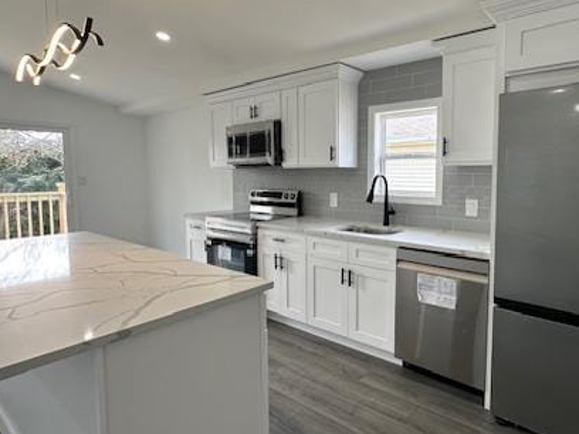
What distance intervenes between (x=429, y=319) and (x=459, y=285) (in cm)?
32

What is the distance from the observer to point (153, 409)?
133cm

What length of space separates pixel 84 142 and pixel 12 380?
15.4 ft

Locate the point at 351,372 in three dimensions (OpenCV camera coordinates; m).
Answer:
(0.44, 1.06, 2.63)

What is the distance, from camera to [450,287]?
220cm

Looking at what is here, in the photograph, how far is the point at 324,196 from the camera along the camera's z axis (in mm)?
3750

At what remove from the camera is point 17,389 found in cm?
191

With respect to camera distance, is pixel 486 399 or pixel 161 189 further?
pixel 161 189

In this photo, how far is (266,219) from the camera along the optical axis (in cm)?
404

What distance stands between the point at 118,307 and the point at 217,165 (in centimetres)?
327

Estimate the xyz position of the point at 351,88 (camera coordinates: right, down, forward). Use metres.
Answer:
(0.56, -1.13, 3.22)

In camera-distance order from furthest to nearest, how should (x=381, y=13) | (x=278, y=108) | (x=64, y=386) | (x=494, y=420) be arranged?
(x=278, y=108) → (x=381, y=13) → (x=494, y=420) → (x=64, y=386)

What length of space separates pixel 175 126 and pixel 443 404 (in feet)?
16.8

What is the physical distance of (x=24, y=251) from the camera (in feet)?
7.84

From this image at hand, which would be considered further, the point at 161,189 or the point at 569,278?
the point at 161,189

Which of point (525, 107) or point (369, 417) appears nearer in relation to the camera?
point (525, 107)

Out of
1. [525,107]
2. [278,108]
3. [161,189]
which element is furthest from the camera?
[161,189]

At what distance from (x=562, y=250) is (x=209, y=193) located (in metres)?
4.42

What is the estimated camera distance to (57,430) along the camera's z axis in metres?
1.52

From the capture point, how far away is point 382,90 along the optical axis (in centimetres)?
315

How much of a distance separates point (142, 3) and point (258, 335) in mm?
2777

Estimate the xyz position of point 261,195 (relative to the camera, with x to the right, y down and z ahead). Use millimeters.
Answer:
(-271, -254, 4234)

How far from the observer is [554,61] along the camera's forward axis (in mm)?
1652
